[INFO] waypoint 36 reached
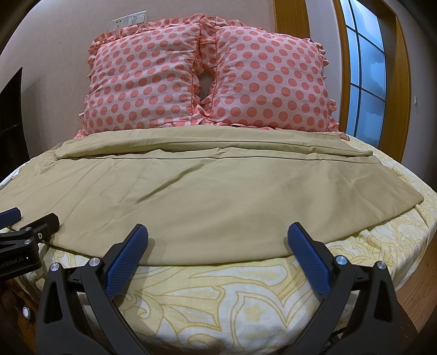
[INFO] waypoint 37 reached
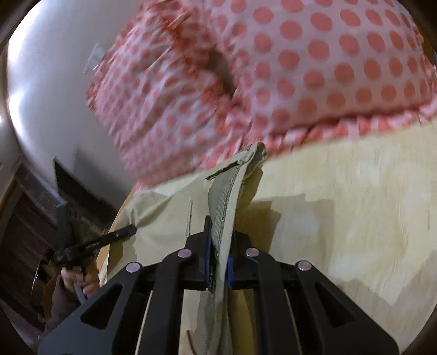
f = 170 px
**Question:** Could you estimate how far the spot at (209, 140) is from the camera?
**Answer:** It's about 36.3 cm away.

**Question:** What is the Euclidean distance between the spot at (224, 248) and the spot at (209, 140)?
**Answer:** It's about 30.4 cm.

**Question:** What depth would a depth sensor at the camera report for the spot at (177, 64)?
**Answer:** The depth is 30.3 cm.

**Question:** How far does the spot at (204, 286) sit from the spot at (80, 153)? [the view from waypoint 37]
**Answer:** Close to 119.9 cm.

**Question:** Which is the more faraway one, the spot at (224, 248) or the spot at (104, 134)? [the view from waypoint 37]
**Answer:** The spot at (104, 134) is the farther one.

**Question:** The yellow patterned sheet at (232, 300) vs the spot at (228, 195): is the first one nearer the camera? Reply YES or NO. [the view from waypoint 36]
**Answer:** YES

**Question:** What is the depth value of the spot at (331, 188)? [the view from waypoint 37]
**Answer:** Maybe 15.5 cm.

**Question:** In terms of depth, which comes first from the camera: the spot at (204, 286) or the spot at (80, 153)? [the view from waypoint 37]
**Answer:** The spot at (204, 286) is closer to the camera.

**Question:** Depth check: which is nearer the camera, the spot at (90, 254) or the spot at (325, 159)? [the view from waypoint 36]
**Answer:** The spot at (90, 254).

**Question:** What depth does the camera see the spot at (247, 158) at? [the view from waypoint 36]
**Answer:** Close to 26.9 cm.

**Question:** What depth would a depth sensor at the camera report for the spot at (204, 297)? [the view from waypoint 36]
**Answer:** Around 8.5 cm.

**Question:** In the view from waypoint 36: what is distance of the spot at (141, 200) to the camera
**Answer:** About 16.9 cm.

